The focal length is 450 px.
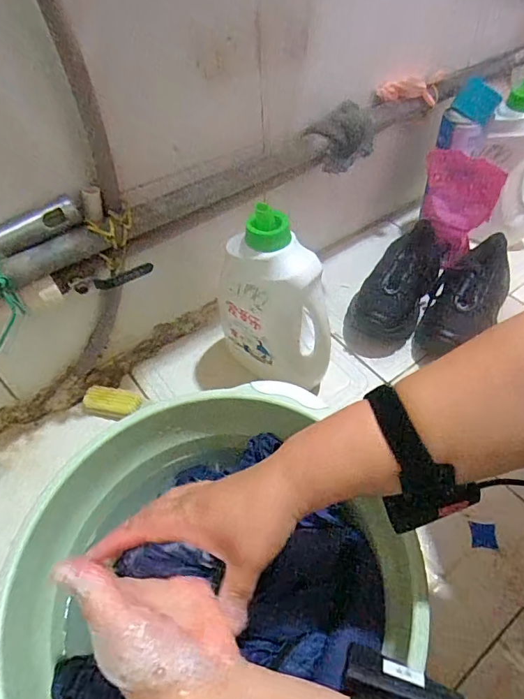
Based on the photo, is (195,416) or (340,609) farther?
(195,416)

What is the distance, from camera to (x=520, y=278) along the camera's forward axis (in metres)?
0.857

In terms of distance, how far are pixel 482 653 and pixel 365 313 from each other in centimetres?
45.5

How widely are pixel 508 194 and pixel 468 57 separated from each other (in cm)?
34.8

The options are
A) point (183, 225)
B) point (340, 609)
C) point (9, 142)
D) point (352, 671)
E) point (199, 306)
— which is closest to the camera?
point (352, 671)

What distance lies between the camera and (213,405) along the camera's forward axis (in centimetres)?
50.7

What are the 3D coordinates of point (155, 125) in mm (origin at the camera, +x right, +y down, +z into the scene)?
(-171, -362, 730)

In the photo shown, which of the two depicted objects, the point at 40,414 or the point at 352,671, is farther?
the point at 40,414

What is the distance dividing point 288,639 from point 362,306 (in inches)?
18.77

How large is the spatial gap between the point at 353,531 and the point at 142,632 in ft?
0.860

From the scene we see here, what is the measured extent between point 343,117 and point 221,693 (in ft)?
2.157

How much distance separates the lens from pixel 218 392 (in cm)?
50.4

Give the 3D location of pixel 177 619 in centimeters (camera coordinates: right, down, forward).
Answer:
(-5.1, 16.5, 27.9)

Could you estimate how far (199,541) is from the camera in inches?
12.47

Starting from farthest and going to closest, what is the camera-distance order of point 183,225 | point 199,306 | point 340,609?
point 199,306, point 183,225, point 340,609

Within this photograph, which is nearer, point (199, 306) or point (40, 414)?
point (40, 414)

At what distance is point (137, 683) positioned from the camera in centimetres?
23.5

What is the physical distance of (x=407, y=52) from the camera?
0.844 metres

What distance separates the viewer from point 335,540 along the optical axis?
0.451m

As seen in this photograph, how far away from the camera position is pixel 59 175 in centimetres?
49.2

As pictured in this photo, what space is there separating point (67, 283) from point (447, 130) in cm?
63.7

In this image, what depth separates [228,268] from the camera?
0.586m

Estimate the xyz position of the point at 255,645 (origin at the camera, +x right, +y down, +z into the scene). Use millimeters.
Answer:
(-6, 254, 390)
